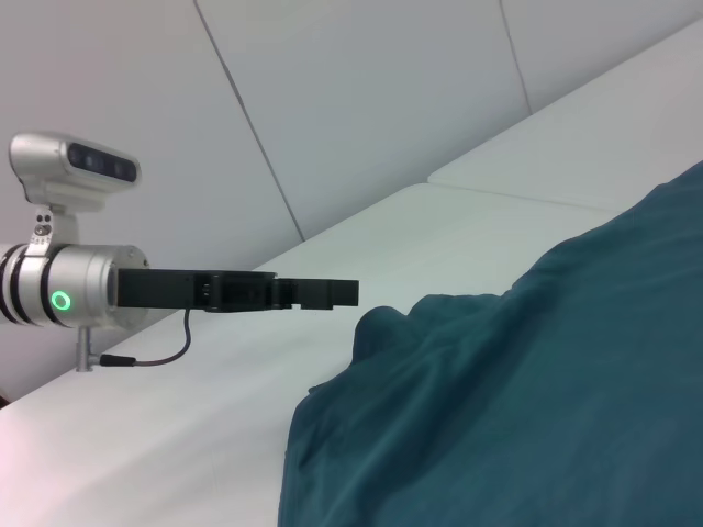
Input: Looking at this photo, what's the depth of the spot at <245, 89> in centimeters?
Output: 81.5 cm
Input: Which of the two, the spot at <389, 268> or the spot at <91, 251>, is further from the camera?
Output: the spot at <389, 268>
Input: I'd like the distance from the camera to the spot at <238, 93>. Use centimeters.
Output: 81.4 cm
